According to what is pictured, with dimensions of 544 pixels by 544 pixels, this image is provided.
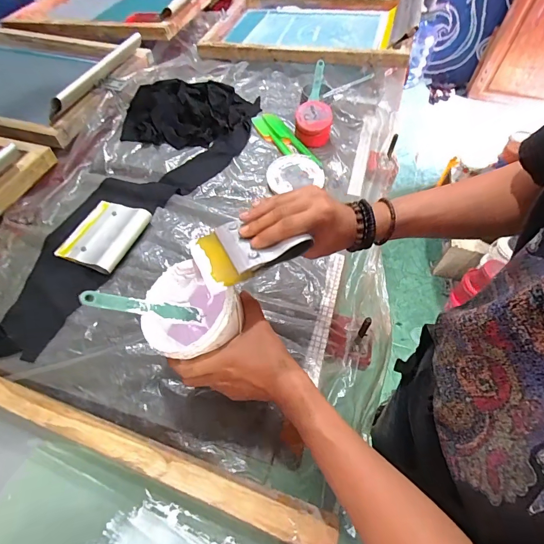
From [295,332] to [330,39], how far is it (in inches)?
43.90

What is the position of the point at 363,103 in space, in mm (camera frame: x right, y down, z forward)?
(272, -501, 998)

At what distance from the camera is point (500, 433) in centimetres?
25.4

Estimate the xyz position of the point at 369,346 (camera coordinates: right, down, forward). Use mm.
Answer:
(169, 129, 589)

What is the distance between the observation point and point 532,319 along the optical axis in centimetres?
22.7

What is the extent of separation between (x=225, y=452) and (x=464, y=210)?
1.484 ft

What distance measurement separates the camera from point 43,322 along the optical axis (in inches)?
23.41

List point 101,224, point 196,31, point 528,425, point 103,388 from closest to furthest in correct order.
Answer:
point 528,425 → point 103,388 → point 101,224 → point 196,31

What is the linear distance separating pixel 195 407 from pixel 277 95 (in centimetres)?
90.6

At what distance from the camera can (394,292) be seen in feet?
5.458

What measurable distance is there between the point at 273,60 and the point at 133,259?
819 millimetres

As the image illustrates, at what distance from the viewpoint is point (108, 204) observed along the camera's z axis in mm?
726

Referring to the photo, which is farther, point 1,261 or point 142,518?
point 1,261

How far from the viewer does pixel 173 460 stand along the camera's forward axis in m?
0.386

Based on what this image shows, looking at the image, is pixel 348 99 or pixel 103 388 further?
pixel 348 99

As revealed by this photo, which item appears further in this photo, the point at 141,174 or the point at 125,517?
the point at 141,174

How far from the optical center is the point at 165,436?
19.24 inches

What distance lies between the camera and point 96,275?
645 mm

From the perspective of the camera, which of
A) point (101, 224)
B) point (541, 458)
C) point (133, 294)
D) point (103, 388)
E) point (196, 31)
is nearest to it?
point (541, 458)

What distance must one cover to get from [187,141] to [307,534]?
0.839m

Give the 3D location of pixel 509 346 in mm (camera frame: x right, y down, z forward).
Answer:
(172, 54, 249)

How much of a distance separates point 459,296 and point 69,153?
5.191 ft

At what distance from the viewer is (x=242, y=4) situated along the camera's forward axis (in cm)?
135.1
